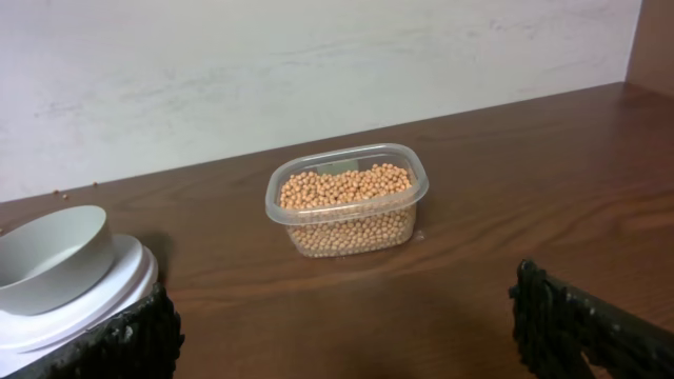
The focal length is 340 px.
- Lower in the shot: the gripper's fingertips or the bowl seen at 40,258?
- the gripper's fingertips
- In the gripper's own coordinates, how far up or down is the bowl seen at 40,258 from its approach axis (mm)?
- down: 147 millimeters
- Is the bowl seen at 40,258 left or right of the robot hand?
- left
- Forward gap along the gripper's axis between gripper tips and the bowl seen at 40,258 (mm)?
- about 223 millimeters
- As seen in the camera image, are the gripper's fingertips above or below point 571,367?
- above
